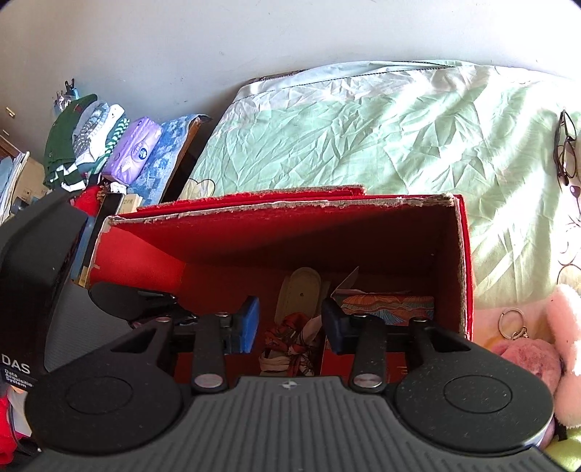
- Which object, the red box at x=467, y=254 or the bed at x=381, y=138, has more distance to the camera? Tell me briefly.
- I think the bed.
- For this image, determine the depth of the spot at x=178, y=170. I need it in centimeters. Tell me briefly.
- 55.1 centimetres, roughly.
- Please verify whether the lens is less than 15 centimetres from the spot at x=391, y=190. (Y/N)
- N.
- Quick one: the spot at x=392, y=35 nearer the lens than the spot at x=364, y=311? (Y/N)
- N.
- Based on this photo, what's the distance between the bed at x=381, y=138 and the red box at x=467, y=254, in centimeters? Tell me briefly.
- About 24.0 centimetres, straight-line.
